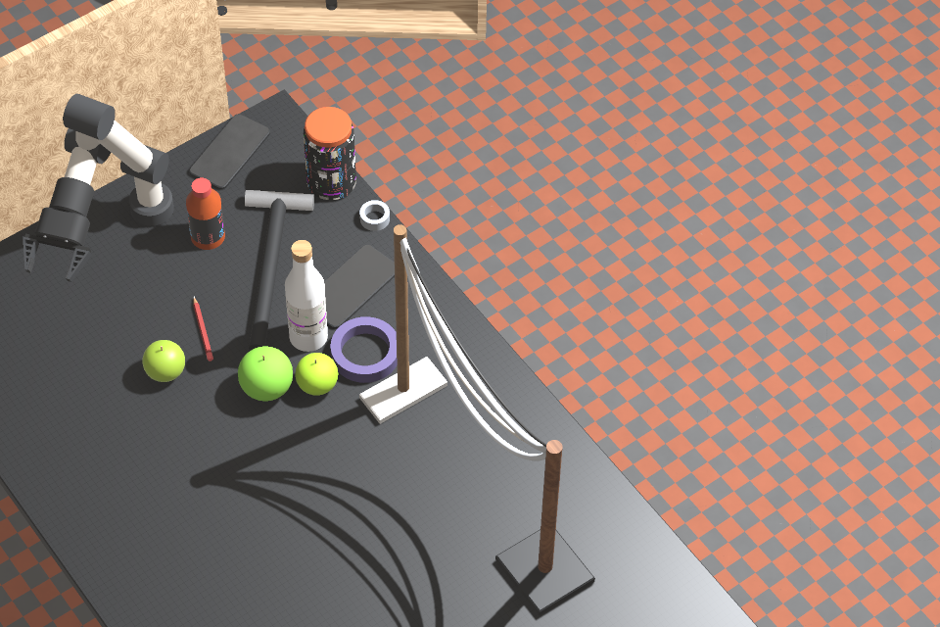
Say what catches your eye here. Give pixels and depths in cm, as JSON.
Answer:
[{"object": "jar", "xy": [329, 153], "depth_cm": 377.1}, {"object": "bottle", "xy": [205, 216], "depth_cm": 374.6}]

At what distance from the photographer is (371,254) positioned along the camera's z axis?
3.81m

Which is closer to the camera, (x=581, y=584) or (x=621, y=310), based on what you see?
(x=581, y=584)

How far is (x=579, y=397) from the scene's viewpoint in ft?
14.57

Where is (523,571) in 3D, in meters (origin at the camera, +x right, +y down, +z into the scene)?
(0.078, 0.376, 3.478)

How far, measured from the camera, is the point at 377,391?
3652 mm

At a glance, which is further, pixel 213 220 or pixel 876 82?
pixel 876 82

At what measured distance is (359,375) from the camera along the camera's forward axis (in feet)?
12.02

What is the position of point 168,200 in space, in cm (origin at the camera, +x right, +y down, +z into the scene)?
(-48.3, -18.1, 383.1)

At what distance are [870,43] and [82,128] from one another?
2039 mm

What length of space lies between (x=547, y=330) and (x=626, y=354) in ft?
0.51

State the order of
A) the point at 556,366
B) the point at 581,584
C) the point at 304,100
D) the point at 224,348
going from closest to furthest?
the point at 581,584 → the point at 224,348 → the point at 556,366 → the point at 304,100

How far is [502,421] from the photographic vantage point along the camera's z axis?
334.2 centimetres

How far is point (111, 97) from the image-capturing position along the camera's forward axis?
13.511 feet

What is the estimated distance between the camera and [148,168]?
12.244 ft

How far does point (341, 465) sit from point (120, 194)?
632 mm

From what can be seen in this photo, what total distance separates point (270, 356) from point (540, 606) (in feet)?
1.86

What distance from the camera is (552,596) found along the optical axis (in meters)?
3.46
